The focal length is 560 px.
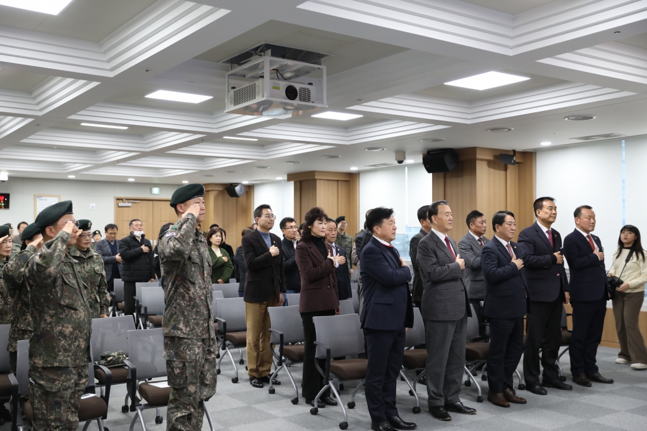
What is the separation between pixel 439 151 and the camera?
10.0 m

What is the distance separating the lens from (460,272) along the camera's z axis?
4598mm

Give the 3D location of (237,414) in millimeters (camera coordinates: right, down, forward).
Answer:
(-750, 1743, 4895)

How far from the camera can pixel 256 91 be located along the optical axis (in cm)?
520

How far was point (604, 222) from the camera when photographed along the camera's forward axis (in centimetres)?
892

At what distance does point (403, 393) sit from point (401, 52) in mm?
3384

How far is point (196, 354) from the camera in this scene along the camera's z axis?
10.9 ft

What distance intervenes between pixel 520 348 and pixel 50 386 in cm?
394

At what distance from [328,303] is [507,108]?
3.77 m

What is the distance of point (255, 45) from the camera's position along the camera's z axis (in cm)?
530

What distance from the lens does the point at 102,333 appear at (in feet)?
15.3

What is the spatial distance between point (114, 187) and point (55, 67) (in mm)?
12135

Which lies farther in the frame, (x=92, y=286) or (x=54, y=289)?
(x=92, y=286)

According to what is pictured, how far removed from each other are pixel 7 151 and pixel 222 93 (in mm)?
7215

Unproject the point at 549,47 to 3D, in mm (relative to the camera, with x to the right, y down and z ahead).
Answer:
(1812, -1348, 4484)

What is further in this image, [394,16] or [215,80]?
[215,80]

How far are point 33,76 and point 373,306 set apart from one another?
4.78 meters

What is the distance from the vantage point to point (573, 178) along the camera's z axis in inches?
370

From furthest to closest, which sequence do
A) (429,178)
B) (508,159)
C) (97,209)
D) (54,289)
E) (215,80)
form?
(97,209) > (429,178) > (508,159) > (215,80) > (54,289)

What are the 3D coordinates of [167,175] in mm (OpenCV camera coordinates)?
(-4098, -1064, 14711)

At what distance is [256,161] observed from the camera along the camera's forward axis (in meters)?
11.8

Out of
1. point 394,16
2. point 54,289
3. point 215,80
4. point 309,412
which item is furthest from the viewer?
point 215,80

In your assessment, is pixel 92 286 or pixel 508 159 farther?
pixel 508 159
